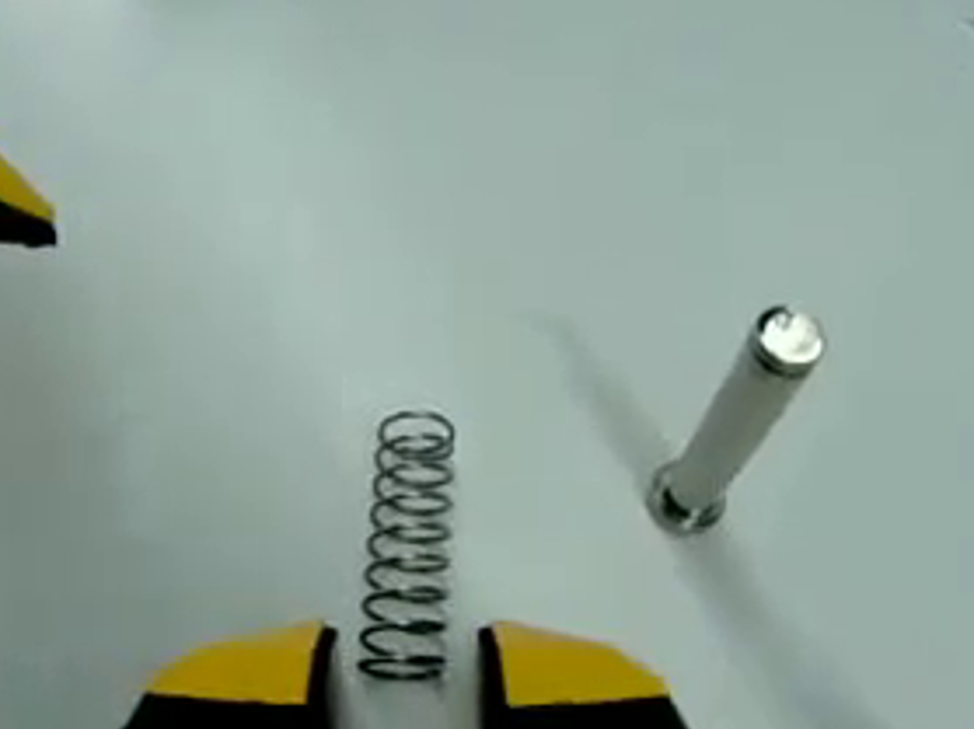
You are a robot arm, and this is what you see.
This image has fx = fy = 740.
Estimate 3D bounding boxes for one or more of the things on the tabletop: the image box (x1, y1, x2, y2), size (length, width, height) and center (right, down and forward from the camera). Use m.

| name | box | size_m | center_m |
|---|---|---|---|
| silver metal cylinder | [646, 307, 824, 534] | [0.013, 0.010, 0.057] | [0.042, 0.014, 0.125] |

